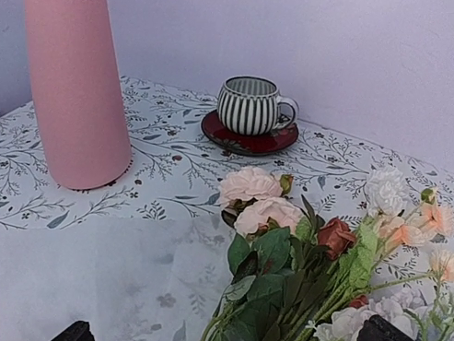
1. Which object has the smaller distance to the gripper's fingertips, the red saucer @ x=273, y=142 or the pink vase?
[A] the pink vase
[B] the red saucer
[A]
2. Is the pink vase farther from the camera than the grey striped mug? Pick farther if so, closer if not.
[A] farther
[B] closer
[B]
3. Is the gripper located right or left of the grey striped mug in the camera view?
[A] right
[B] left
[B]
